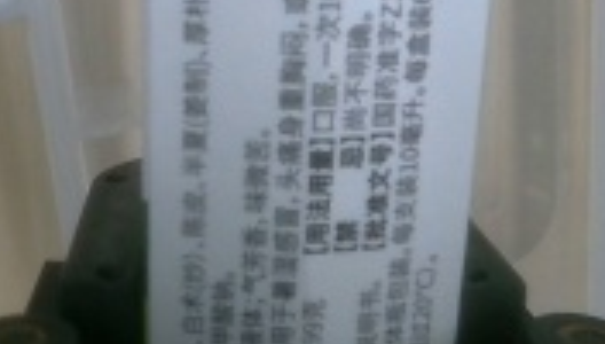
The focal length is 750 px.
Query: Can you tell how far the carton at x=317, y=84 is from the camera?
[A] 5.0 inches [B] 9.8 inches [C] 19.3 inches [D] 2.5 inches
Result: D
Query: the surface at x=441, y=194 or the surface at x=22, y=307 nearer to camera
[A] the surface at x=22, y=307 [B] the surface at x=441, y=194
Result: B
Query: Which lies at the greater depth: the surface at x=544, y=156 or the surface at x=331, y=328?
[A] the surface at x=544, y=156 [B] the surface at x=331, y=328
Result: A
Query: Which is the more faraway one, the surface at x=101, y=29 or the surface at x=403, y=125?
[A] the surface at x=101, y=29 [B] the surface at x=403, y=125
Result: A
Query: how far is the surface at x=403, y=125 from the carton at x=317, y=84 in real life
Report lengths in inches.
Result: 0.4 inches
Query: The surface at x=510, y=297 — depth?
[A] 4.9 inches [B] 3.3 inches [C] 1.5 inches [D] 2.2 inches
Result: B
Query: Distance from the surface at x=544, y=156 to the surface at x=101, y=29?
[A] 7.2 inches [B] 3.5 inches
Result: A
